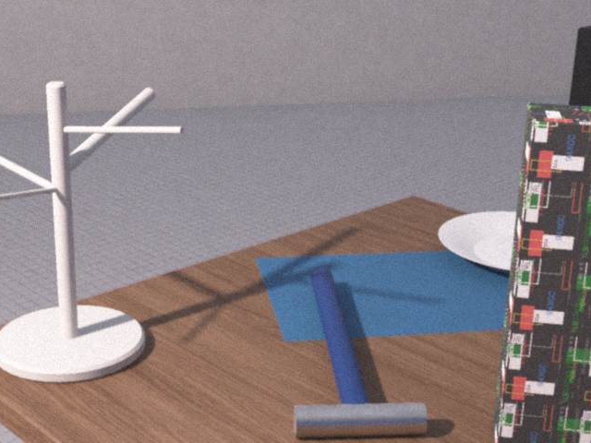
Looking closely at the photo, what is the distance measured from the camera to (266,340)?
1018 mm

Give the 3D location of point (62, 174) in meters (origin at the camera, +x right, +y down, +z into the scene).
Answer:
(-0.212, -0.042, 0.922)

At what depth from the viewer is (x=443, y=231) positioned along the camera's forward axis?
126.9 centimetres

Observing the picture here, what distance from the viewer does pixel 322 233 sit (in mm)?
1306

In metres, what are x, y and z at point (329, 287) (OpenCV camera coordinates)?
(0.036, 0.071, 1.082)

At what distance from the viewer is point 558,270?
748 mm

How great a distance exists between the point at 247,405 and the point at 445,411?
0.176 metres

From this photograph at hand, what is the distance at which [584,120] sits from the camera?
2.364ft

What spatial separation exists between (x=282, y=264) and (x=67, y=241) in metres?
0.328

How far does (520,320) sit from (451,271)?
0.432m

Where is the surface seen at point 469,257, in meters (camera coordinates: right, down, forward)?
(0.208, 0.043, 1.205)

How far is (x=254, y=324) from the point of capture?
1051mm

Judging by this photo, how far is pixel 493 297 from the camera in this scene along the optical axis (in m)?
1.131

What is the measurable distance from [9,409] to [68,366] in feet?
0.213

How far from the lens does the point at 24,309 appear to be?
2542 millimetres

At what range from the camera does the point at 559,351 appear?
77.0 centimetres
